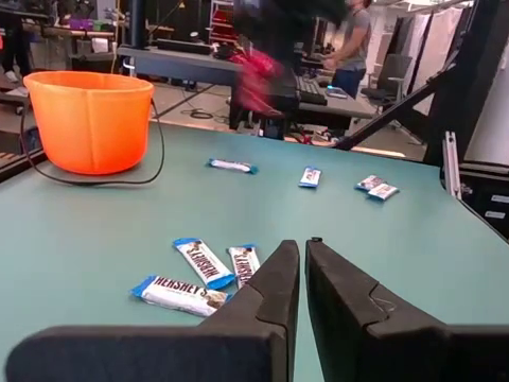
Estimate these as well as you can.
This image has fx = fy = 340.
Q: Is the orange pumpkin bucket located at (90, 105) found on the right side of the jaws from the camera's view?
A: No.
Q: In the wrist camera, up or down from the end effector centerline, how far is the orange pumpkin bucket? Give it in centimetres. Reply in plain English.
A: Should be 1.2 cm up.
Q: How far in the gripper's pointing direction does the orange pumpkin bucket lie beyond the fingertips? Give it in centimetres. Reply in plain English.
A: Around 36.8 cm to go.
